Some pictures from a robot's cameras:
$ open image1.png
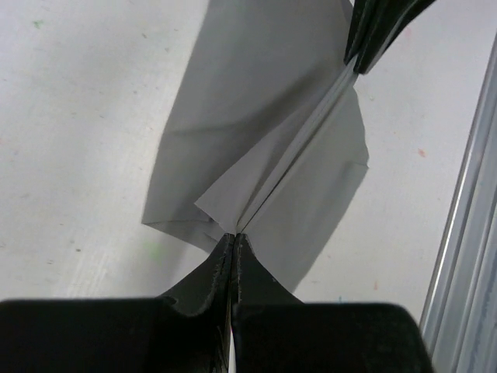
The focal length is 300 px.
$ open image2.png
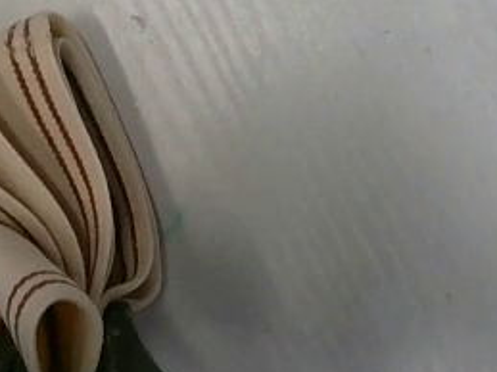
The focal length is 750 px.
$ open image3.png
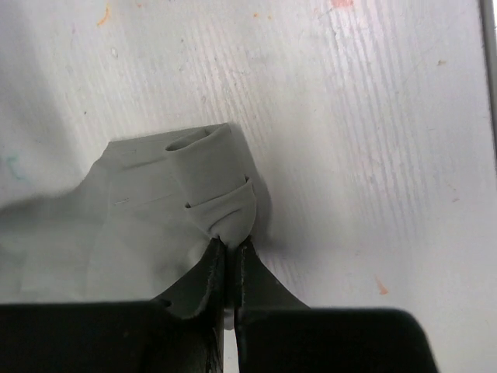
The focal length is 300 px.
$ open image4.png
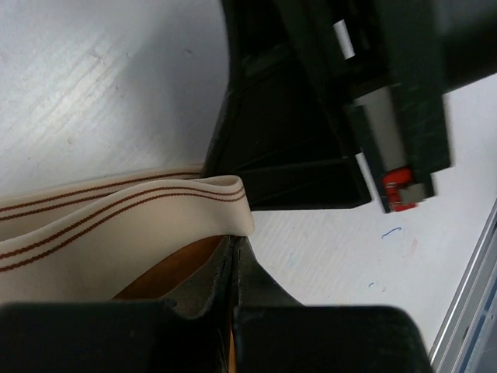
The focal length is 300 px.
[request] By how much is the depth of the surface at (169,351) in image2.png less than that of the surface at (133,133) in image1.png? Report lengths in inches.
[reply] 2.7
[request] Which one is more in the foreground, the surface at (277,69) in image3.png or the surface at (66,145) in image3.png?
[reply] surface at (277,69) in image3.png
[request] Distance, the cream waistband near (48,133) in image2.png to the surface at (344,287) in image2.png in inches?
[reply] 2.4
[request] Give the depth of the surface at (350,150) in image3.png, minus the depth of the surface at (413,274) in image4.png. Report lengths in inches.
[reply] -5.3
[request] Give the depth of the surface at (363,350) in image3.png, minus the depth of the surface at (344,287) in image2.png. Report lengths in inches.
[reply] -4.5
